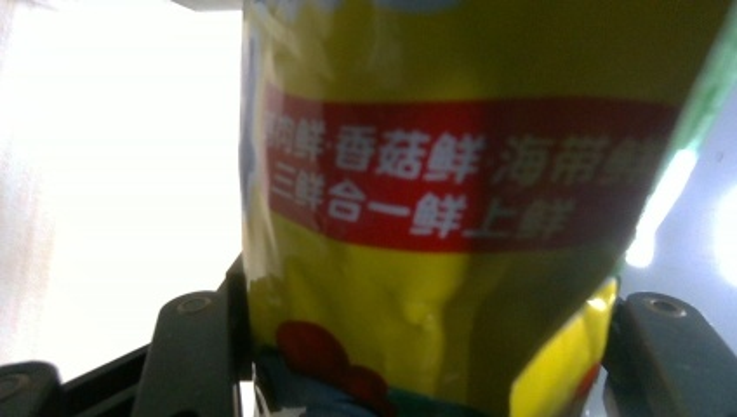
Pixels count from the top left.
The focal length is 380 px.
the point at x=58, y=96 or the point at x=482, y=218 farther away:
the point at x=58, y=96
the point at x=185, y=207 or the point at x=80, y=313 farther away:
the point at x=185, y=207
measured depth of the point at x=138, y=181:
191 millimetres
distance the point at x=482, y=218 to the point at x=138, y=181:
194 millimetres
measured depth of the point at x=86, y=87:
161 millimetres
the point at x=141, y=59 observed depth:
184 millimetres
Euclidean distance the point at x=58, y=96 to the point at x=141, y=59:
46 millimetres
